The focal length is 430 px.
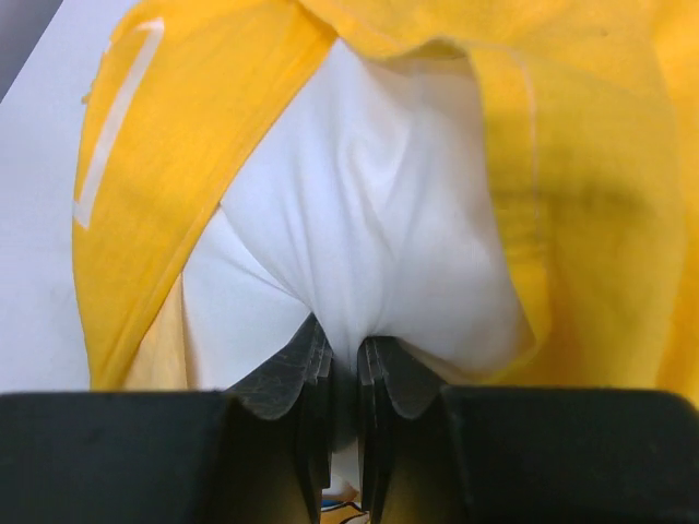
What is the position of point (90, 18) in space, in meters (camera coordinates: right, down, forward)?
(-0.230, -0.216, 0.367)

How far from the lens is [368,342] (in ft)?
0.357

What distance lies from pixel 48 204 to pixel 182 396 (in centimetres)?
42.0

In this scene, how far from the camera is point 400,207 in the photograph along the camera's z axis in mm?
118

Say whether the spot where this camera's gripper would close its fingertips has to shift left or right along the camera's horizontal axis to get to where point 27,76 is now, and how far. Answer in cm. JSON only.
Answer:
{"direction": "left", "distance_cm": 28.8}

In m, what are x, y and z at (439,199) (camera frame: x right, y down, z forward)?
(0.024, -0.018, 0.119)

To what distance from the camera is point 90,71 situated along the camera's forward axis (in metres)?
0.365

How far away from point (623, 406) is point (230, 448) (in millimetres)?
30

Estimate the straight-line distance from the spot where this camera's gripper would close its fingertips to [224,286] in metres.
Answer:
0.044

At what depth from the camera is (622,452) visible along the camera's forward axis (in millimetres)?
31

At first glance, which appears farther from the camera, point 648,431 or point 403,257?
point 403,257

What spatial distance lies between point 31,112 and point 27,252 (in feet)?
0.407

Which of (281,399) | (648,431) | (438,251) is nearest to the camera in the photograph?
(648,431)

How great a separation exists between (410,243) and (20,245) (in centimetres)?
40.3

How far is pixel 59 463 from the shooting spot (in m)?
0.030

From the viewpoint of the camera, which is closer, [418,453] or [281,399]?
[418,453]

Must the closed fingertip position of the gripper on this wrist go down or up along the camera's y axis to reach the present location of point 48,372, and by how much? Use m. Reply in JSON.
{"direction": "down", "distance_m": 0.075}

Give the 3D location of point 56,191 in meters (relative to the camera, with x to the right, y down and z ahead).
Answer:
(-0.256, -0.063, 0.364)

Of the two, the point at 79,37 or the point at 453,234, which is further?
the point at 79,37

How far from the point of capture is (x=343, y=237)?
0.117 meters

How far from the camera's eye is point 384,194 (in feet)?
0.389

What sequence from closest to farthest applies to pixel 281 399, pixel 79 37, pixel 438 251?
pixel 281 399
pixel 438 251
pixel 79 37

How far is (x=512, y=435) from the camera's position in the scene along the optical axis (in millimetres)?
31

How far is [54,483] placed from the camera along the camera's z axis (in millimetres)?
29

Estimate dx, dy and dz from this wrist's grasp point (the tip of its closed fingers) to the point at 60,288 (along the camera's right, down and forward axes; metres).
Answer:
(-0.250, 0.003, 0.216)

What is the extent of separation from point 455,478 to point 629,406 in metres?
0.015

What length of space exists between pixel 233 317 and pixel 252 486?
0.119 m
